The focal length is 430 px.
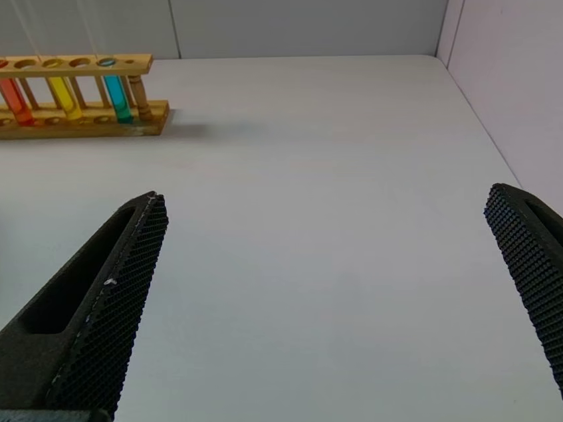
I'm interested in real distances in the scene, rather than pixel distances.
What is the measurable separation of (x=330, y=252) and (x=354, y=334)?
8.8cm

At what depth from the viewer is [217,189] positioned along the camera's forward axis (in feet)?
1.468

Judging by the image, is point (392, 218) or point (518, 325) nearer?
point (518, 325)

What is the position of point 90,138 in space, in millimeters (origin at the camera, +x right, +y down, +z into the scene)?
(-231, -87, 529)

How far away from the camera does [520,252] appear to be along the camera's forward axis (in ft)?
0.356

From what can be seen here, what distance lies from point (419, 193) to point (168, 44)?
49.4 centimetres

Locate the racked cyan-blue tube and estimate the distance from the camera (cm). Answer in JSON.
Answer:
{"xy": [117, 98], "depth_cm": 52.0}

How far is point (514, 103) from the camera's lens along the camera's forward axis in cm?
48.4

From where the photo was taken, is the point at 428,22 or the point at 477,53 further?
the point at 428,22

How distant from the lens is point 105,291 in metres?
0.084

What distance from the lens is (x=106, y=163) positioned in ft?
1.592

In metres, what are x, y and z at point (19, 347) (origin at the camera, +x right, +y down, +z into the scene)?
(-0.041, 0.021, 0.068)

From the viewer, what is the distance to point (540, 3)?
0.438 metres

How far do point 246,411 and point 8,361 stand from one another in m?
0.202

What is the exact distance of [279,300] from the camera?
0.325 meters

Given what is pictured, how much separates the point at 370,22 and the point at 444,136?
282 millimetres

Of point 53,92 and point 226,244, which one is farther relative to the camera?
point 53,92

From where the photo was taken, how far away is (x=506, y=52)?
1.658 ft
